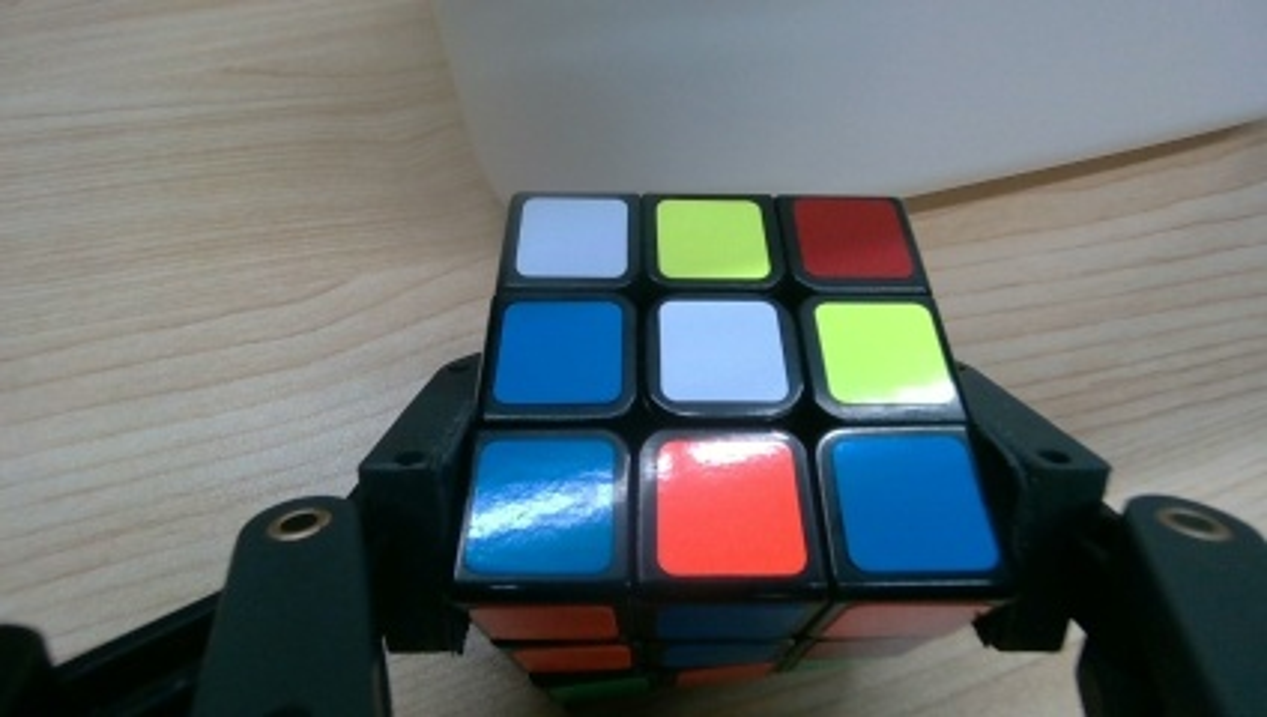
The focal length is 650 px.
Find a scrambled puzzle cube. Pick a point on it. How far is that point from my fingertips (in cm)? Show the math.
Where the fingertips would meet: at (689, 402), depth ≈ 11.4 cm
Scrambled puzzle cube: at (727, 524), depth ≈ 6.9 cm
Ahead = object depth - fingertip depth = 6.9 - 11.4 = -4.5 cm
Right of the fingertips ≈ 0.0 cm
Down from the fingertips ≈ 1.0 cm
Total distance = √(ahead² + right² + down²) = √((-4.5)² + 0.0² + 1.0²) = 4.6 cm
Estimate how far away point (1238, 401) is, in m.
0.14
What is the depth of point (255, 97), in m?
0.19
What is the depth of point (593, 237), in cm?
9.3
